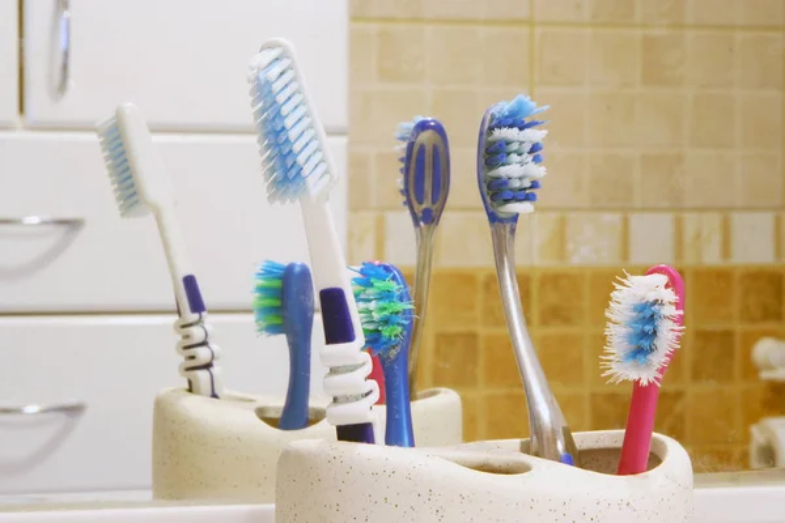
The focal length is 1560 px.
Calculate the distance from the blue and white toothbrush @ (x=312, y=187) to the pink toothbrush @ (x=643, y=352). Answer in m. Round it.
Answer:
roughly 0.08 metres
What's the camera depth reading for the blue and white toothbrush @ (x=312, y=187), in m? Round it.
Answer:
roughly 0.33 metres
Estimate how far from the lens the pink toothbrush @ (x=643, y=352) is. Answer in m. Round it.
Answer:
roughly 0.35 metres
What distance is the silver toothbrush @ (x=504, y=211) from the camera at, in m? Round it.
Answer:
roughly 0.39 metres
